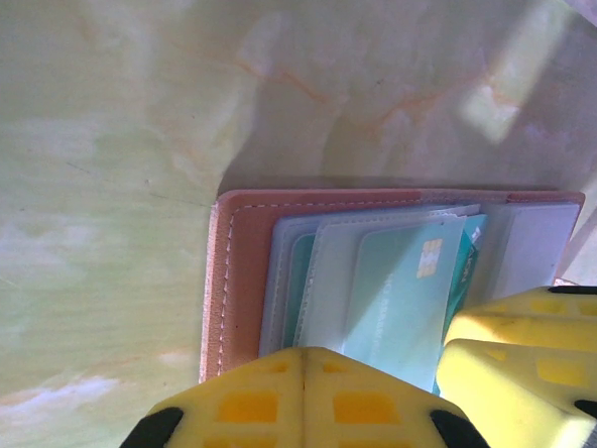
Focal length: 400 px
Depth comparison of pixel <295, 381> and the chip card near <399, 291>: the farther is the chip card near <399, 291>.
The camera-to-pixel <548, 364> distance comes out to 10cm.
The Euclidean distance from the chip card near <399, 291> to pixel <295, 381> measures 5cm.
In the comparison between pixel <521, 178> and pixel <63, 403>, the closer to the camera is pixel <63, 403>.
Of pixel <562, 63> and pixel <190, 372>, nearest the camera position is pixel <190, 372>.
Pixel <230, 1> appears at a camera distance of 7cm.
